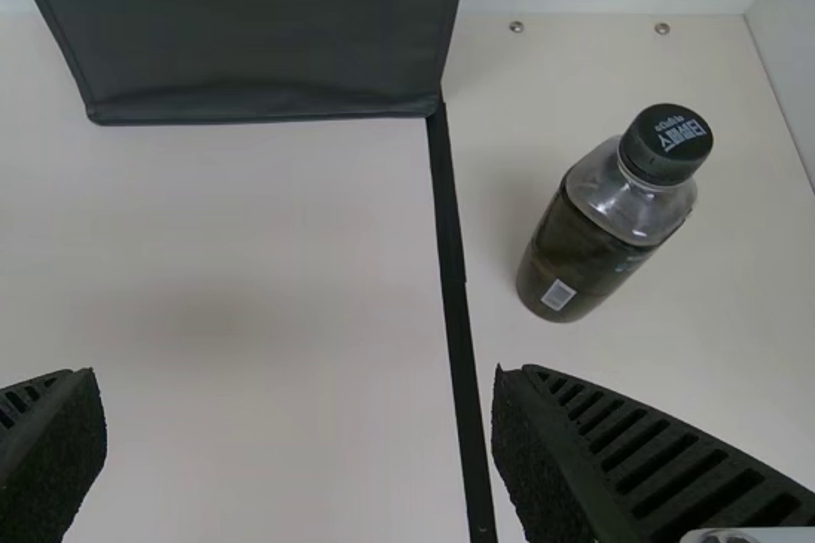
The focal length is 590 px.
- which is smaller irl, the dark cap at (668, 142) or the bottle
- the dark cap
- Would moving the bottle left or right bring it to the horizontal centre of the image?
- left
- How should the bottle at (625, 197) be displaced, using the camera's left/right, up/down and forward/back directions, so that it sits where the dark cap at (668, 142) is?
- right by 1.0 cm / up by 2.2 cm / back by 2.4 cm
